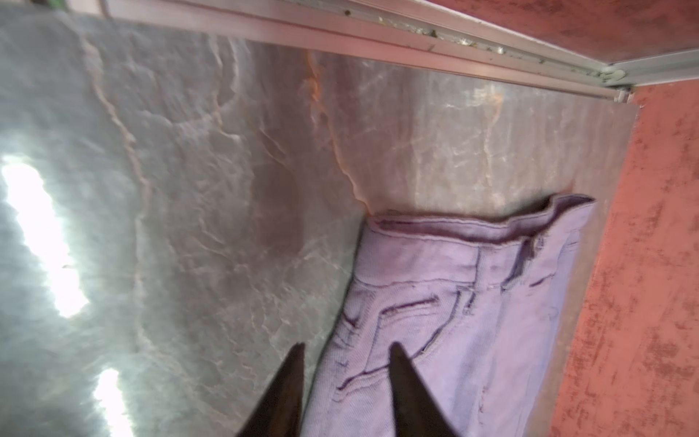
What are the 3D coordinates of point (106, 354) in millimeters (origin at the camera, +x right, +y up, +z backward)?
(-90, -48, -91)

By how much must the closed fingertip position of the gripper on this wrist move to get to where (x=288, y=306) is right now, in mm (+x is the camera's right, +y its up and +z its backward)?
(-31, 7, -32)

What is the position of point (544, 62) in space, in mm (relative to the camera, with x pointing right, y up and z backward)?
(249, 182, -309)

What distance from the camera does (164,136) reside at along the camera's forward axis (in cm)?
8.5

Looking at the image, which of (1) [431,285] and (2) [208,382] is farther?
(1) [431,285]

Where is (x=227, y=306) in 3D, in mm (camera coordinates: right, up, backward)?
(-54, -38, -110)

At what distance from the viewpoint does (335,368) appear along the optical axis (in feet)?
0.501

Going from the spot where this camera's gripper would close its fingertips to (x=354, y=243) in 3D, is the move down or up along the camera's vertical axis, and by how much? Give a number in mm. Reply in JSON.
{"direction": "up", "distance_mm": 36}

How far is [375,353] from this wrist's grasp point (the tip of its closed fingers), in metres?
0.084

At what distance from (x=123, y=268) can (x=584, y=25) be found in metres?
0.404

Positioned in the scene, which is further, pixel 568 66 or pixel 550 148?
pixel 568 66

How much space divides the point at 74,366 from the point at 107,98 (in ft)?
0.288

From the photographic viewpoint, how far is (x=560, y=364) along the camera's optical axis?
0.495m

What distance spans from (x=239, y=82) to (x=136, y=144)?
0.133 ft

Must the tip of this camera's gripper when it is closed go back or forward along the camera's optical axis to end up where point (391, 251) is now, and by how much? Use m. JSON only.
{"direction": "forward", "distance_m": 0.048}

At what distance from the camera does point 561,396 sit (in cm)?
56.2

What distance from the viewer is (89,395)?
91 mm

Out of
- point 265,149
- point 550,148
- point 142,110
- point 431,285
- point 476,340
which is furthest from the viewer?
point 550,148

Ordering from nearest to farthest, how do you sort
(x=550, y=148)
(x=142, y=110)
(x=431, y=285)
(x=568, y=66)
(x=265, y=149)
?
(x=142, y=110)
(x=265, y=149)
(x=431, y=285)
(x=550, y=148)
(x=568, y=66)

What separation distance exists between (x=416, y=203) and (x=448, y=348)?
0.419ft

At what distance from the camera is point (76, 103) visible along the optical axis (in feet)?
0.239

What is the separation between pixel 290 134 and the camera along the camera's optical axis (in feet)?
0.354

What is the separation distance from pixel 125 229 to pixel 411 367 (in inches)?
4.22

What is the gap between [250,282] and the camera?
11.3 centimetres

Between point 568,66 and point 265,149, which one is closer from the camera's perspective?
point 265,149

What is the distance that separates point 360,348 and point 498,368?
0.734 ft

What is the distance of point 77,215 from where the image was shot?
0.079 m
